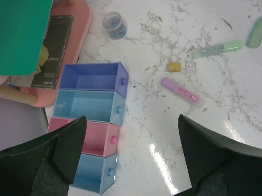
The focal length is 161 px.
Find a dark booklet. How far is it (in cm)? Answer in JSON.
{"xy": [56, 47], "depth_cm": 50.7}
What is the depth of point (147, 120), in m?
0.417
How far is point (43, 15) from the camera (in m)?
0.319
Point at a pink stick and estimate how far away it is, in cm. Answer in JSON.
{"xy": [182, 92], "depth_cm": 39.5}
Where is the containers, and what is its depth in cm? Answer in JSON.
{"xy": [88, 106], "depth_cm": 46.8}
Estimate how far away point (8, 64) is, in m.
0.306
